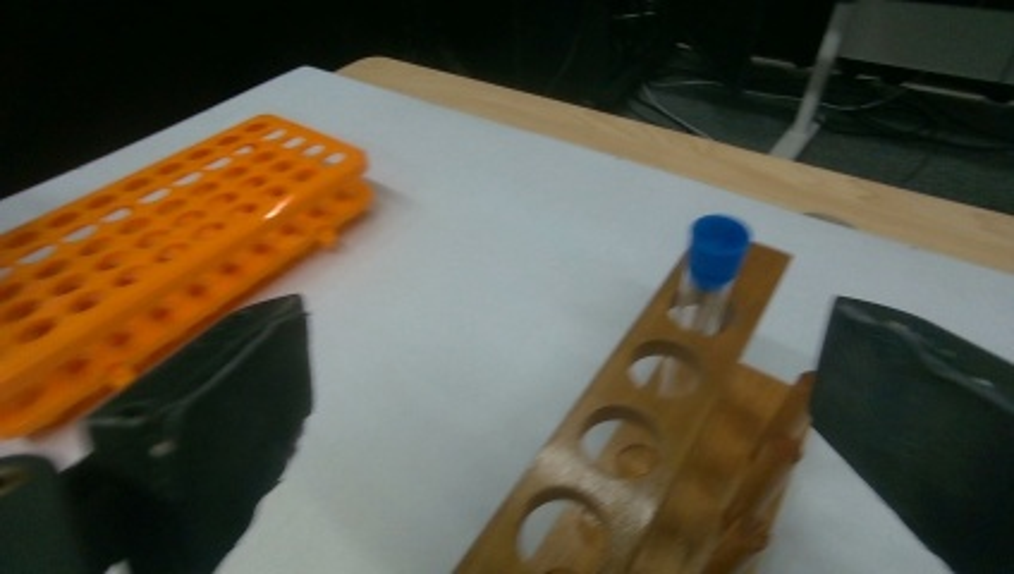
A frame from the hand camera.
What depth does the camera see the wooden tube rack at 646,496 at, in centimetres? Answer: About 13.5 centimetres
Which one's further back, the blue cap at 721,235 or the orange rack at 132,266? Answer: The orange rack
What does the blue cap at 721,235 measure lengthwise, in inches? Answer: About 0.8 inches
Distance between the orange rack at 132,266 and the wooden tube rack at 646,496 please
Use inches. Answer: About 11.1 inches
